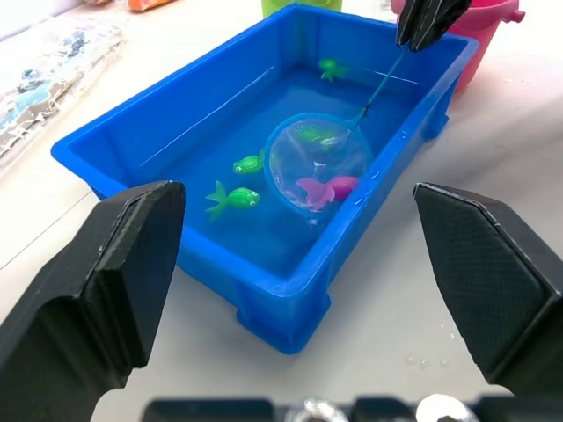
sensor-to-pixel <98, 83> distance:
17.3 inches
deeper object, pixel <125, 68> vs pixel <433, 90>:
pixel <125, 68>
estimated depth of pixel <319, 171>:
10.1 inches
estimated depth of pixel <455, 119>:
13.6 inches
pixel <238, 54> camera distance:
12.3 inches
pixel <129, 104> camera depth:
9.7 inches
